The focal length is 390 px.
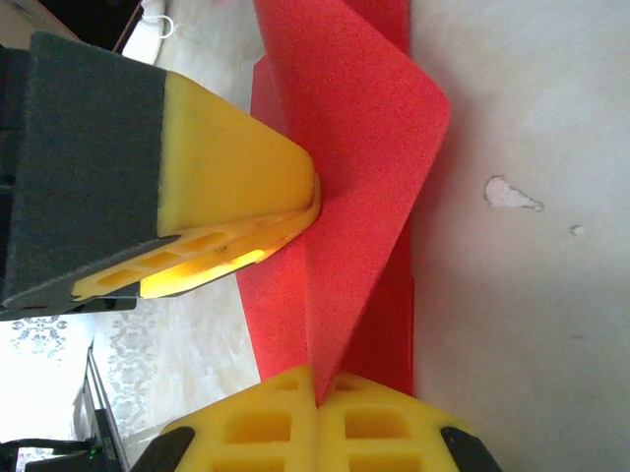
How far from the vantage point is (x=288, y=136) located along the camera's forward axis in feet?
0.390

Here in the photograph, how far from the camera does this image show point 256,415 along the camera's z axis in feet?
0.231

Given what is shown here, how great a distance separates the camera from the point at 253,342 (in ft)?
0.478

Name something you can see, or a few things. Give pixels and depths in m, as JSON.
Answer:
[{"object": "red paper", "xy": [353, 127], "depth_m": 0.098}]

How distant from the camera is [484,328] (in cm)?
7.4

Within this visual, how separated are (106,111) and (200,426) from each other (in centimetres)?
6.1

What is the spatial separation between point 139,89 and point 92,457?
15.92 inches

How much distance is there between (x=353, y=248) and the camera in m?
0.094

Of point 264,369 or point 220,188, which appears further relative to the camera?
point 264,369

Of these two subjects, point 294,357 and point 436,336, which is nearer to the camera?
point 436,336

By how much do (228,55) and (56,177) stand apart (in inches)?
6.49

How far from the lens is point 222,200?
8.1 centimetres

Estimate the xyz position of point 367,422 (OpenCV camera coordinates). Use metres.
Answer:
(0.010, 0.034, 0.071)

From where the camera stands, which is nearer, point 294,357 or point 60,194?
point 60,194

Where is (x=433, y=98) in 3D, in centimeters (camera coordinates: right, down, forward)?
(2.6, -3.1, 8.4)

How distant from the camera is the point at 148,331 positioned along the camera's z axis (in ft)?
0.982

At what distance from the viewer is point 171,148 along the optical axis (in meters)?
0.076
